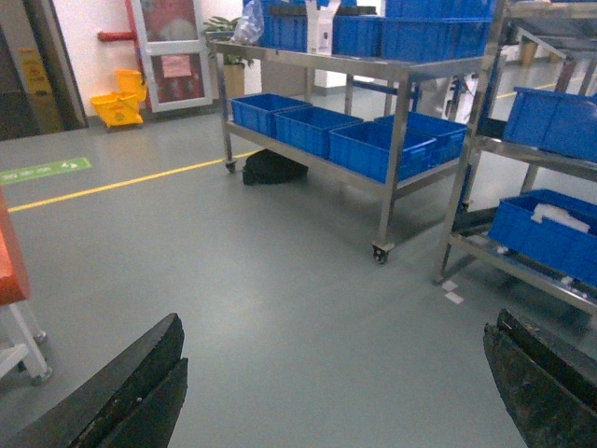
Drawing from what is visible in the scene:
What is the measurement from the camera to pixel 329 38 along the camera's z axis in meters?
1.842

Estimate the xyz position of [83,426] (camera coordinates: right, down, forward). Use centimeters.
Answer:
(-3.8, 3.2, 6.4)

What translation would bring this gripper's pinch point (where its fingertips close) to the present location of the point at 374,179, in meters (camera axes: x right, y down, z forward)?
(0.299, -0.277, 1.653)

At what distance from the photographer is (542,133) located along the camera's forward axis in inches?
48.49

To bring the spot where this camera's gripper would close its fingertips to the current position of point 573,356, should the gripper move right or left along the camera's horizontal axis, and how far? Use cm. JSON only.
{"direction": "right", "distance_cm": 4.7}

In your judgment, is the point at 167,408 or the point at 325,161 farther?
the point at 325,161

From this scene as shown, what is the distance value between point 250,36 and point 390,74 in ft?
3.621

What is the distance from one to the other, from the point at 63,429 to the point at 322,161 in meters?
1.937

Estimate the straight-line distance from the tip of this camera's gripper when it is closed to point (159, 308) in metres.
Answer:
1.617

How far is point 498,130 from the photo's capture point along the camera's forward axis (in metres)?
1.394

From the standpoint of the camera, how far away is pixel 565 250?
1340mm

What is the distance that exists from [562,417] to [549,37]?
66.54 inches

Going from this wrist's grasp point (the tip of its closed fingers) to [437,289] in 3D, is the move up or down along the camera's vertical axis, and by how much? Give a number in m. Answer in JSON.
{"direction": "down", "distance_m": 0.225}

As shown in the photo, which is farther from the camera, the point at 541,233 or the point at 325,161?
the point at 325,161

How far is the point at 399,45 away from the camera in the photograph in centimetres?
170.5

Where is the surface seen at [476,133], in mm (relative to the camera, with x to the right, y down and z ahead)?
(598, -362, 1341)

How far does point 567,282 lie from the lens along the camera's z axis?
1331mm

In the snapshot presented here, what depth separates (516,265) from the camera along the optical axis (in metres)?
1.390

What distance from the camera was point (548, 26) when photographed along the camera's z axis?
1206mm

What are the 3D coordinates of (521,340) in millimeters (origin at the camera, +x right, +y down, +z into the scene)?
(51, 25, 89)

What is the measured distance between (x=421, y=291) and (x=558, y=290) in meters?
0.530

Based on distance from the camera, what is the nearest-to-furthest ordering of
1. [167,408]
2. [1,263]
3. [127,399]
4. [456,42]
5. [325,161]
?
[127,399], [167,408], [1,263], [456,42], [325,161]

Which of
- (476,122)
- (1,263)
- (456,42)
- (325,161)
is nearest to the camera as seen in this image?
(1,263)

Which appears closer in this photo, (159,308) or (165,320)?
(165,320)

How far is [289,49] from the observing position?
80.41 inches

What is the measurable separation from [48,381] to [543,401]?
1557 mm

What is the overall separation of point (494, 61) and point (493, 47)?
0.044m
